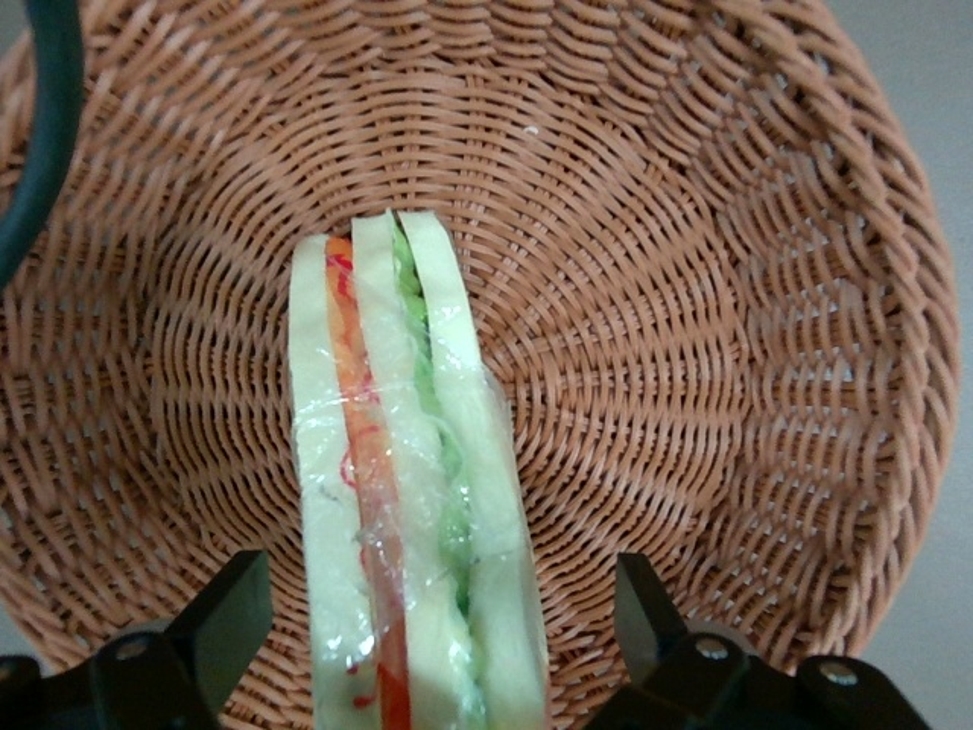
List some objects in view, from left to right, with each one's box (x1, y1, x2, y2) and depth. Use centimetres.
- brown wicker basket: [0, 0, 958, 728]; 19.5 cm
- wrapped sandwich: [289, 213, 547, 730]; 11.8 cm

